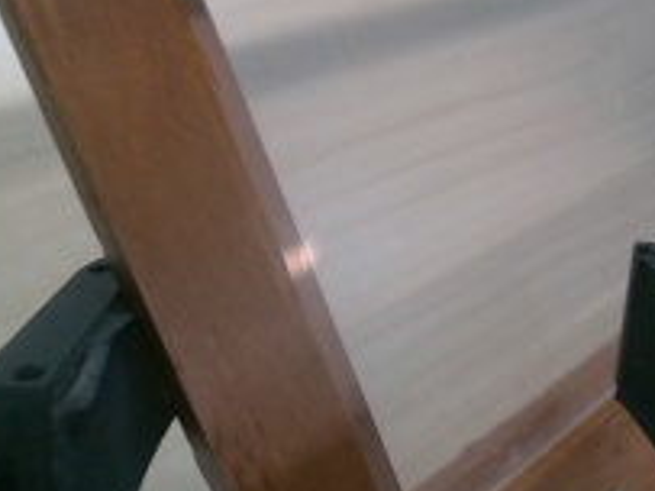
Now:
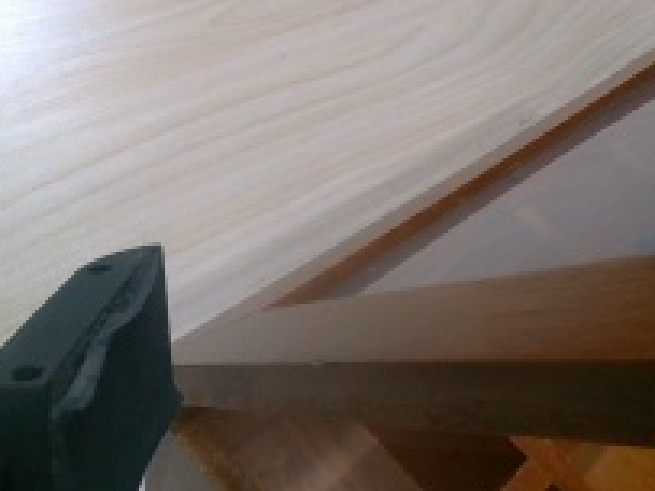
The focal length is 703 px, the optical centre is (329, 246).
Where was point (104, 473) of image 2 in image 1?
on the gripper
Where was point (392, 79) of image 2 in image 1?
[594, 105]
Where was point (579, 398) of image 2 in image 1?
on the gripper
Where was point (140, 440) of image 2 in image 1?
on the gripper
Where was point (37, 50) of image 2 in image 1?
hidden
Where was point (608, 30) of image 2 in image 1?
out of view
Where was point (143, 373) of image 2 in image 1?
on the gripper
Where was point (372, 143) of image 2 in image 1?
[577, 201]
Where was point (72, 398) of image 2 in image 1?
on the gripper
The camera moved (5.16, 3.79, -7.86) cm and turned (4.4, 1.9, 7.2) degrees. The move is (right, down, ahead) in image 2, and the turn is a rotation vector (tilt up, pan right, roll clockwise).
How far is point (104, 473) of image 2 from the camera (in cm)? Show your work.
Match in image 1: it moves with the camera, so can't triangulate
Depth by eye ≈ 7.5 cm
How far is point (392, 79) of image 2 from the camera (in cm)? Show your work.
Match in image 1: (594, 105)
Lens distortion: small
Corrected for the turn = (594, 105) rotated by (-4.4, -1.9, -7.2) degrees = (548, 132)
Parallax in x = 548 - 392 = 156 px
Pixels from centre = 548 - 329 = 219 px
Depth = (focal length * move right - pixels from centre * move ahead) / parallax = (703 * 5.16 - 219 * (-7.86)) / 156 = (3627.48 - (-1721.34)) / 156 = 5348.82 / 156 = 34.3 cm
